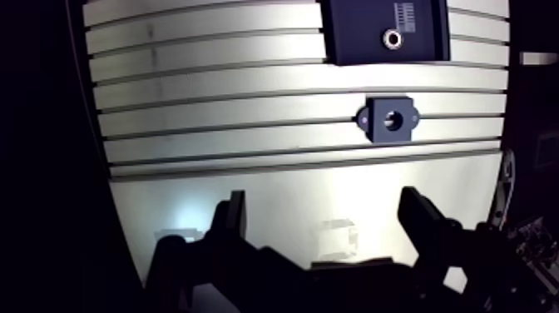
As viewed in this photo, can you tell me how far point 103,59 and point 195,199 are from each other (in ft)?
0.969

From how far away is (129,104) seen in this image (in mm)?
504

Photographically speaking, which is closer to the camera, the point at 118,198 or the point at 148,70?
the point at 148,70

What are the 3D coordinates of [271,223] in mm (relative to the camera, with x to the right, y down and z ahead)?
(8, 117, 580)

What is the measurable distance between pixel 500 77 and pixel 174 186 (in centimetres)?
66.6

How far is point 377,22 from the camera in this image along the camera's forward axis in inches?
18.14

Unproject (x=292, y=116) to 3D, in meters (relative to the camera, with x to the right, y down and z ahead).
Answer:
(0.041, -0.071, 0.520)

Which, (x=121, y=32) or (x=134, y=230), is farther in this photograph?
(x=134, y=230)

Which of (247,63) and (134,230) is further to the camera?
(134,230)

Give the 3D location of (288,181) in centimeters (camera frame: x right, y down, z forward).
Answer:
(3.6, 3.7, 55.0)

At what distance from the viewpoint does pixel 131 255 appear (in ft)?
1.972

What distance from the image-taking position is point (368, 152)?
21.61 inches

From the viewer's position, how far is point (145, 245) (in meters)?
0.587

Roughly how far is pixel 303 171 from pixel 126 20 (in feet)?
1.300

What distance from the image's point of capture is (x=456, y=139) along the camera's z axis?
1.796 ft

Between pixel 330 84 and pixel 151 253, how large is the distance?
0.466m

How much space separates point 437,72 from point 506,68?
7.40 inches

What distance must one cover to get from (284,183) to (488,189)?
45.6 cm

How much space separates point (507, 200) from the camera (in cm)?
56.9

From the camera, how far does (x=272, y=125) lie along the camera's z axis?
1.731 ft

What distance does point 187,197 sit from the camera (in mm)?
552
